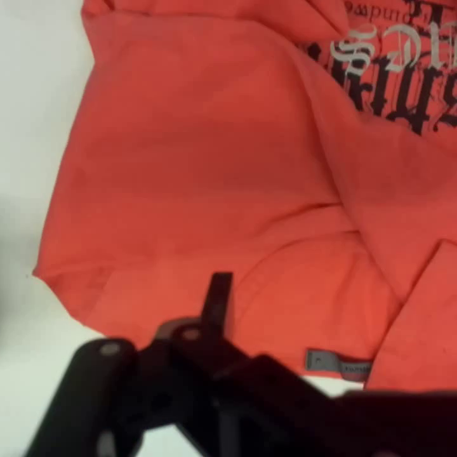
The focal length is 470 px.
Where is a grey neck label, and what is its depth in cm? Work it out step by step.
Location: (324, 361)
Opposite edges: (305, 358), (369, 372)
Size in the image = √((369 − 305)² + (372 − 358)²) = 66 px
Physical size ≈ 4.1 cm
Distance from the camera = focal length × physical size ÷ size in the image = 470 × 4.1 ÷ 66 = 29.2 cm
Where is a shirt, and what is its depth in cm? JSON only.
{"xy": [200, 127], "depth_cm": 25.4}
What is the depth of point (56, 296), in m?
0.28
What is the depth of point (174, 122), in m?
0.25
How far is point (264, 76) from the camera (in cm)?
24.0
